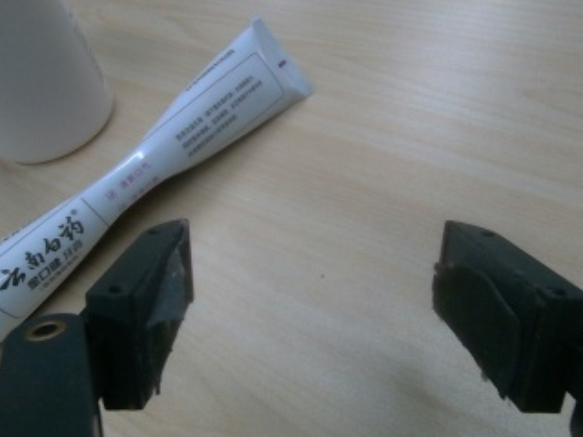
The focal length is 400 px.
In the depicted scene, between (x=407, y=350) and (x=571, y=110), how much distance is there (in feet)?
0.465

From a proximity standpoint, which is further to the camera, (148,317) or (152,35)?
(152,35)

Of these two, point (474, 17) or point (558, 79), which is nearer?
point (558, 79)

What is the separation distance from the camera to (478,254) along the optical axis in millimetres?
85

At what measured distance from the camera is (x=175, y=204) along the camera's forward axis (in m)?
0.175

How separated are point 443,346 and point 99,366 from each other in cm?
10.6

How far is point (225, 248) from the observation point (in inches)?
6.30

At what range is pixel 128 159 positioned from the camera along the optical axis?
0.498 feet

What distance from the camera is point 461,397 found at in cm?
12.1

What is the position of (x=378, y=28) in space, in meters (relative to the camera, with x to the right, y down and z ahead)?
(0.052, -0.115, 0.240)

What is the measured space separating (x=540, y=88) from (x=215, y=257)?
0.176 m

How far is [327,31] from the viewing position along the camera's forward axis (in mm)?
243

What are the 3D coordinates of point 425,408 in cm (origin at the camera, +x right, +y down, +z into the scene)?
(4.0, 5.8, 12.0)

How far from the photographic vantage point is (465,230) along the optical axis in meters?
0.092

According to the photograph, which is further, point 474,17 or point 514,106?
point 474,17

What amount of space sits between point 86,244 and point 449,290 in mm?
126

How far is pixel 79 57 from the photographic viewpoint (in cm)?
18.4

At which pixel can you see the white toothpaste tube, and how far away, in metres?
(112, 195), 0.146 metres
